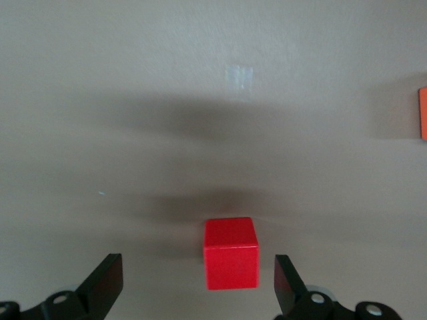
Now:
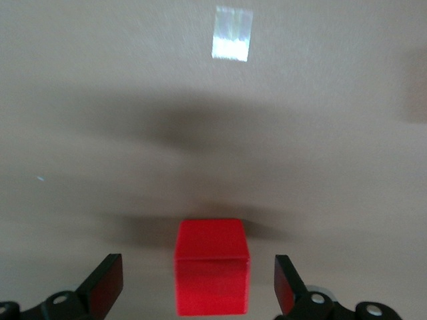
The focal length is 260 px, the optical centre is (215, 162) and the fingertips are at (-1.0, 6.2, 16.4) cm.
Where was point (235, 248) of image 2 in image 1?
[247, 239]
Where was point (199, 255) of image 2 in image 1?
[221, 244]
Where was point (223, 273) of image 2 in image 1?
[239, 258]
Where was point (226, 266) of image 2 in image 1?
[241, 253]
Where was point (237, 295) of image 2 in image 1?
[251, 273]
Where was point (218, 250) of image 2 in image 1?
[234, 240]
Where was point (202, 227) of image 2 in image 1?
[221, 223]
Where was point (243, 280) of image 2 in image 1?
[254, 262]
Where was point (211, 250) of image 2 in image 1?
[230, 240]
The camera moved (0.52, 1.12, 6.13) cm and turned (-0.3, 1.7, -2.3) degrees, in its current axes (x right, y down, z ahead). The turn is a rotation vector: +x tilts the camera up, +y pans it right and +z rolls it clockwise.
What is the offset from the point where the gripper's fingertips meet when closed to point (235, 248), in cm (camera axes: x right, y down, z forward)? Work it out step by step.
Match in image 1: (247, 239)
Lens distortion: small
Corrected for the turn = (247, 239) rotated by (0.3, -1.7, 2.3) degrees = (236, 238)
Shift in y = 238 − 248 = -10 px
Pixels from centre = 238 − 162 = 76 px
Depth = (focal length × move down − pixels from centre × move ahead) ÷ shift = (260 × 1.12 − 76 × 6.13) ÷ (-10) = (291.2 − 465.88) ÷ (-10) = -174.68 ÷ (-10) = 17.5 cm
Right of the camera = (x − centre x) × depth ÷ focal length = (235 − 215) × 17.5 ÷ 260 = 1.3 cm
Down from the camera = (y − centre y) × depth ÷ focal length = (248 − 162) × 17.5 ÷ 260 = 5.8 cm
From the fingertips = (right, down, depth) − fingertips = (1.3, 5.8, 17.5) − (-1.0, 6.2, 16.4) = (2.3, -0.4, 1.1) cm
Between the fingers? maybe
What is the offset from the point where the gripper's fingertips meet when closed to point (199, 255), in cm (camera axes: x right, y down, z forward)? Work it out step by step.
Match in image 1: (221, 244)
Lens distortion: small
Corrected for the turn = (221, 244) rotated by (0.3, -1.7, 2.3) degrees = (210, 243)
Shift in y = 243 − 255 = -12 px
Pixels from centre = 243 − 162 = 81 px
Depth = (focal length × move down − pixels from centre × move ahead) ÷ shift = (260 × 1.12 − 81 × 6.13) ÷ (-12) = (291.2 − 496.53) ÷ (-12) = -205.33 ÷ (-12) = 17.1 cm
Right of the camera = (x − centre x) × depth ÷ focal length = (199 − 215) × 17.1 ÷ 260 = -1.1 cm
Down from the camera = (y − centre y) × depth ÷ focal length = (255 − 162) × 17.1 ÷ 260 = 6.1 cm
From the fingertips = (right, down, depth) − fingertips = (-1.1, 6.1, 17.1) − (-1.0, 6.2, 16.4) = (-0.1, -0.1, 0.7) cm
Between the fingers? maybe
